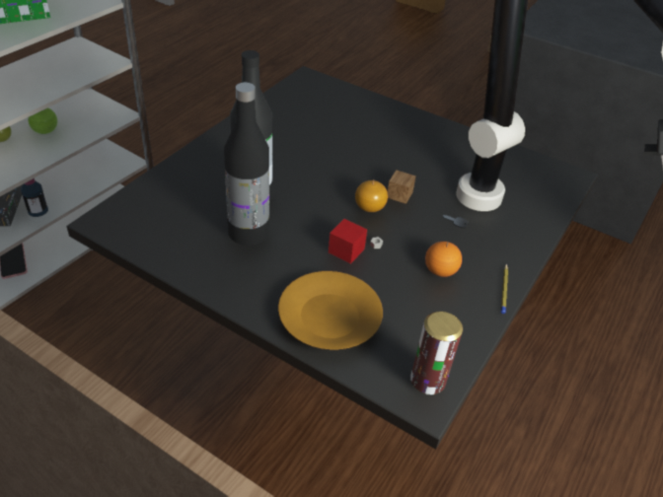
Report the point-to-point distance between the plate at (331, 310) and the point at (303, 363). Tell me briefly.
Around 11.3 cm.
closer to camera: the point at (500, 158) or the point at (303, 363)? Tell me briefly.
Pretty sure it's the point at (303, 363).
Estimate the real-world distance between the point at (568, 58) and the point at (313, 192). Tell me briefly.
107.4 cm or so.
